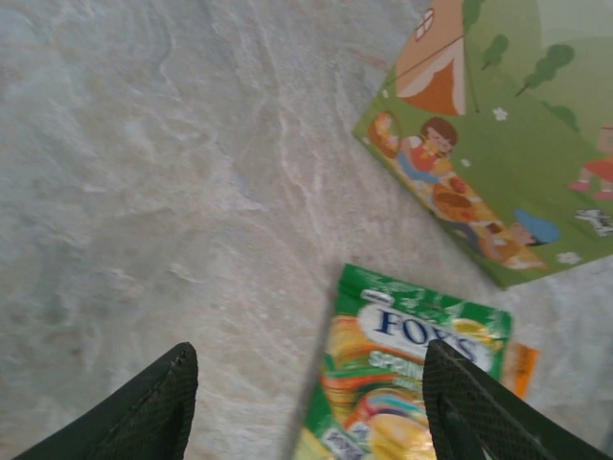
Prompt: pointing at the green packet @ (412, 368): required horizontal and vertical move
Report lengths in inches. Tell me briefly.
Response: 2.8 inches right and 4.9 inches down, roughly.

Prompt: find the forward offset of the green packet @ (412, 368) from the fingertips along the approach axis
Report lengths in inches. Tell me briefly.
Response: 4.4 inches ahead.

